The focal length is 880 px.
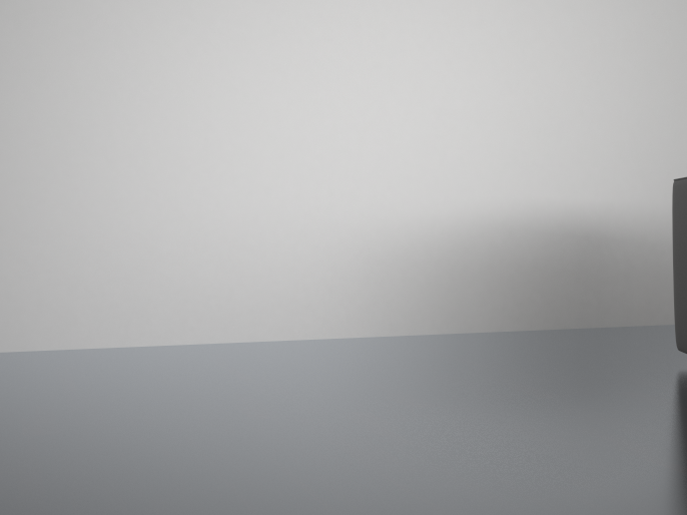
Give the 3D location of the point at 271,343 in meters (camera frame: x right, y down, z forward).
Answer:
(-0.30, 0.35, 3.73)

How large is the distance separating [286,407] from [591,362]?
4.42ft

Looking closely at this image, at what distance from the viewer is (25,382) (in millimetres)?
2747

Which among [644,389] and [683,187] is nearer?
[644,389]

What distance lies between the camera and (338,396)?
2550 mm

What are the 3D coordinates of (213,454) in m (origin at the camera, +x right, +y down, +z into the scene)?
(-0.27, 0.41, 1.89)

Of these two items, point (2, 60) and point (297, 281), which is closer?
point (2, 60)

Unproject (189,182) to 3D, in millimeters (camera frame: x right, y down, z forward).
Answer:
(-639, -311, 3642)

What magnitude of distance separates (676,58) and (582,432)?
306cm

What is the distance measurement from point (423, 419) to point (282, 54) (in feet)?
6.70

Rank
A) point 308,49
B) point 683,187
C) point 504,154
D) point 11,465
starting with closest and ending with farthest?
point 11,465
point 683,187
point 308,49
point 504,154

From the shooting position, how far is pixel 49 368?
119 inches

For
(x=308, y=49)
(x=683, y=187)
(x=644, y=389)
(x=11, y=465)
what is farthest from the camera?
(x=308, y=49)

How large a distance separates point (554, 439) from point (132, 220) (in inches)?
82.5

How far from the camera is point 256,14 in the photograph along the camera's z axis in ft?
12.2

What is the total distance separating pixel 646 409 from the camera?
7.85ft

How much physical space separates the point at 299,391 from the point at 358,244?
1386mm

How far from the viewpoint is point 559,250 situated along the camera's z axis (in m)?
4.31

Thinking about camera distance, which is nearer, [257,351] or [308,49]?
[257,351]

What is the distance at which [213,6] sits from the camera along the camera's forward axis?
3.65 m

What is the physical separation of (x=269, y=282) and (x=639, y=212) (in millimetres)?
1966

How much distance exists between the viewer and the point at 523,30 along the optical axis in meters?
4.21

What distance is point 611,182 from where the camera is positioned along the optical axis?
14.5ft
